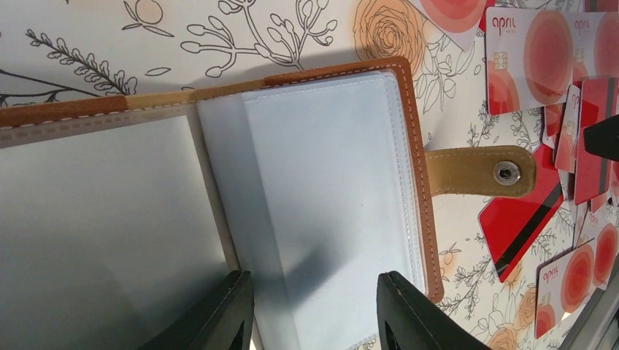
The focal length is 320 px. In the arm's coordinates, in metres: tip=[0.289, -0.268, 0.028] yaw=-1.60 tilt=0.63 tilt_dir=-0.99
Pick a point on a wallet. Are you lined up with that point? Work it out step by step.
Wallet: pixel (269, 176)
Spot straight below the gripper: (316, 288)
Error right in the image ≈ -0.015 m
Error up in the image ≈ 0.035 m
Image right, in the arm's axes = (cos(yaw), sin(yaw)) = (cos(-1.60), sin(-1.60)) = (-0.029, -1.000)
Image up, in the arm's axes = (-sin(yaw), cos(yaw)) = (1.000, -0.029)
Move = error right · image right + error up · image up = -0.015 · (-0.029, -1.000) + 0.035 · (1.000, -0.029) = (0.035, 0.014) m
Target = tip + move = (0.289, -0.268) + (0.035, 0.014) = (0.324, -0.254) m
Distance to move = √(0.035² + 0.014²) = 0.038 m
Lined up (within 0.02 m)? 0.038 ≥ 0.02, so no
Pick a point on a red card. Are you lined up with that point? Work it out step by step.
Red card: pixel (514, 218)
Spot straight below the gripper: (316, 288)
Error right in the image ≈ 0.153 m
Error up in the image ≈ -0.003 m
Image right, in the arm's axes = (cos(yaw), sin(yaw)) = (cos(-1.60), sin(-1.60)) = (-0.029, -1.000)
Image up, in the arm's axes = (-sin(yaw), cos(yaw)) = (1.000, -0.029)
Move = error right · image right + error up · image up = 0.153 · (-0.029, -1.000) + (-0.003) · (1.000, -0.029) = (-0.007, -0.153) m
Target = tip + move = (0.289, -0.268) + (-0.007, -0.153) = (0.282, -0.421) m
Distance to move = √((-0.007)² + (-0.153)²) = 0.153 m
Lined up (within 0.02 m)? 0.153 ≥ 0.02, so no
